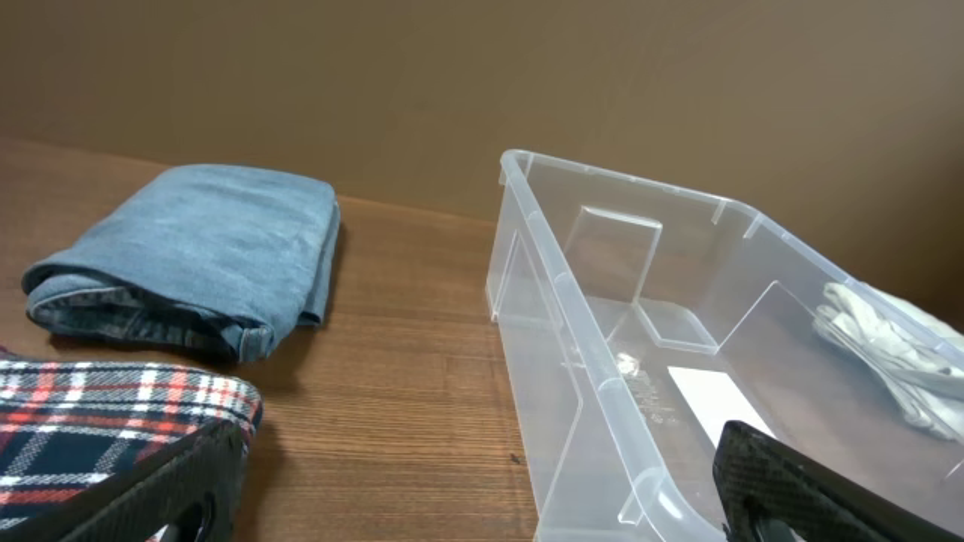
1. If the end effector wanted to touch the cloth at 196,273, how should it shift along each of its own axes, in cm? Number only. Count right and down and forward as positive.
(-19.0, 7.0, 21.7)
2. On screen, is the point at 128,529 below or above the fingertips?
Below
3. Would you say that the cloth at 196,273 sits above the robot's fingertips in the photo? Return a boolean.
True
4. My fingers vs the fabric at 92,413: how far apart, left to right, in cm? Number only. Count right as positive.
-18.3
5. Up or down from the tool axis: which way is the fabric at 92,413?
down
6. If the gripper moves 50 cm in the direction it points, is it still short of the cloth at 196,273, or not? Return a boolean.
False
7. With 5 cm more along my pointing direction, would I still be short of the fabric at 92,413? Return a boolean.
True
